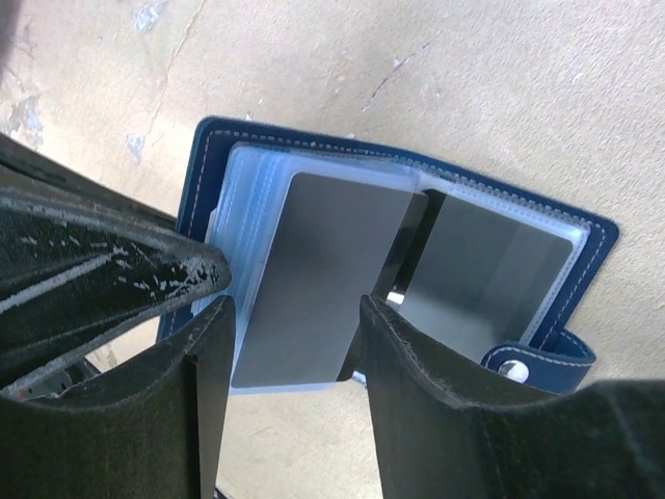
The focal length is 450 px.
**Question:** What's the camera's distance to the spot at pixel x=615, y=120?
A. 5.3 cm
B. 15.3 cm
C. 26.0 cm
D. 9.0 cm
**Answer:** B

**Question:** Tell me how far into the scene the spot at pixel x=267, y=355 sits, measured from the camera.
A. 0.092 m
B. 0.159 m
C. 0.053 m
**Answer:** B

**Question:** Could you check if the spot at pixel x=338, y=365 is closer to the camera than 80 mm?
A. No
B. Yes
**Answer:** A

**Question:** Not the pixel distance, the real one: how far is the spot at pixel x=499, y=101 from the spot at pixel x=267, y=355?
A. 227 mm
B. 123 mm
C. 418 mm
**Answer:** B

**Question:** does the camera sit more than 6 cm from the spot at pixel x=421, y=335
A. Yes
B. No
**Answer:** A

